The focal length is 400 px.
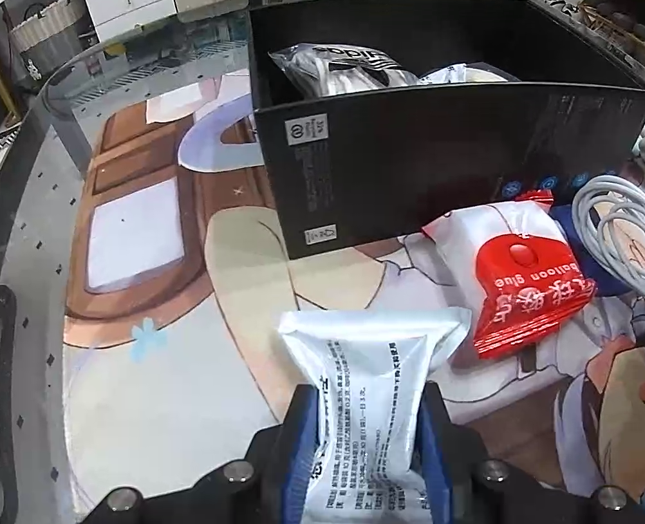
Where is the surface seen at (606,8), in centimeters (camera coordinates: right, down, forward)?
(106.1, -104.8, 101.3)

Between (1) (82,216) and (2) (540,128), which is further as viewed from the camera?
(1) (82,216)

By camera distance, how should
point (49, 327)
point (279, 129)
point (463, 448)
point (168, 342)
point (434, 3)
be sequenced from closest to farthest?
point (463, 448), point (279, 129), point (168, 342), point (434, 3), point (49, 327)

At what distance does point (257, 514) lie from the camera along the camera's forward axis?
67mm

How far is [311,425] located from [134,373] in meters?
0.084

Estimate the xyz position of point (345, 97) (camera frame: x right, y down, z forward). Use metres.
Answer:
(0.006, -0.049, 0.110)

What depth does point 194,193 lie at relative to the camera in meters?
0.199

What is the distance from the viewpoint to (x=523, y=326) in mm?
121

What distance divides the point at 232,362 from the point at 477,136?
122mm

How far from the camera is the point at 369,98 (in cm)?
11.2

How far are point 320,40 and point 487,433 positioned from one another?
20.7 cm

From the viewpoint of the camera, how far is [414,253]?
163 millimetres

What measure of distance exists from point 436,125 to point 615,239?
103 mm

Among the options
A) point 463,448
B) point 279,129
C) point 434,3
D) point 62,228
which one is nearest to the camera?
point 463,448

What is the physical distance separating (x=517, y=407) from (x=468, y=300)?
0.044 metres

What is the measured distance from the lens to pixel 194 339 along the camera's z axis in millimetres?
149

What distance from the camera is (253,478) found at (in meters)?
0.073

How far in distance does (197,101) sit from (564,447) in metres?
0.294

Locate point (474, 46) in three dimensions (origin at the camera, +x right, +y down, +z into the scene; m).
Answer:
(0.091, -0.138, 0.209)

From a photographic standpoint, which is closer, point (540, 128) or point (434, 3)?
point (540, 128)

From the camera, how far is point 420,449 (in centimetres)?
10.0

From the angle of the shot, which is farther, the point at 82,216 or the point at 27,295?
the point at 27,295

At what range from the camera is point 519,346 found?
4.81 inches
